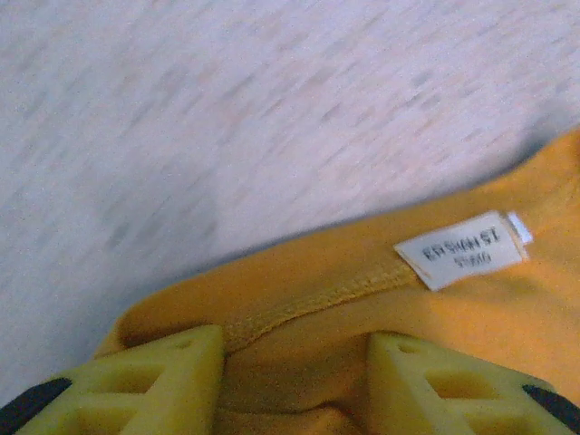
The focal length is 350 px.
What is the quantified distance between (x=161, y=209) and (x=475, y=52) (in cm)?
12.3

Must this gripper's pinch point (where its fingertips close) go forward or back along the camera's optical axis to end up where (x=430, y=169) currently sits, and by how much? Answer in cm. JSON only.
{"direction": "forward", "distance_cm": 3.0}

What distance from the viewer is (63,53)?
86mm

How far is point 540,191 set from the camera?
0.120 metres

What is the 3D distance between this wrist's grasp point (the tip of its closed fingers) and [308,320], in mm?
8

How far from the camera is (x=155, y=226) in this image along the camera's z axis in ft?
0.308

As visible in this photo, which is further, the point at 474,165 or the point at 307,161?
the point at 474,165

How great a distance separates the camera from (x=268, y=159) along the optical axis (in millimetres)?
104

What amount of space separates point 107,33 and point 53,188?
0.137ft

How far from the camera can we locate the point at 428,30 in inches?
4.78

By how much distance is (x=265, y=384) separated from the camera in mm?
91

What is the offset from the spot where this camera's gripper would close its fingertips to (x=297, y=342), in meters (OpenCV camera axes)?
(0.001, -0.002, -0.002)

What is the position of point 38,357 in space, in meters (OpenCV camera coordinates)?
(-0.062, 0.034, 0.086)

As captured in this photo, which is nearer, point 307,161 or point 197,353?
point 197,353

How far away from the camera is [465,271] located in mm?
110

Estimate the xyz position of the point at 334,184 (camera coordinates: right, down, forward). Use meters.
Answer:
(0.014, -0.010, 0.111)

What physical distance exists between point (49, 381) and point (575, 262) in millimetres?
158

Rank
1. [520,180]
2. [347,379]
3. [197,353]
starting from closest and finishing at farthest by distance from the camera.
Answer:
[197,353] < [347,379] < [520,180]

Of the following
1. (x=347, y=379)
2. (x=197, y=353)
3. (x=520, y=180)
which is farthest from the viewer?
(x=520, y=180)

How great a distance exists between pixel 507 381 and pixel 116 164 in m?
0.098

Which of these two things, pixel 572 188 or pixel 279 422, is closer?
pixel 279 422

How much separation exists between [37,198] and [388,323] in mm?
94

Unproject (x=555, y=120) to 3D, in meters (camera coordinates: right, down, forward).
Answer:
(0.110, -0.040, 0.144)

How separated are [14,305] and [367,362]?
3.52 inches

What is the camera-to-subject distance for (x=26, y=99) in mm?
83

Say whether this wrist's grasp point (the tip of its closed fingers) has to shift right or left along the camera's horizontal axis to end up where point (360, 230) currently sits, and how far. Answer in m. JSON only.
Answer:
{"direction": "right", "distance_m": 0.020}

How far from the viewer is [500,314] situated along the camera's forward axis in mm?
112
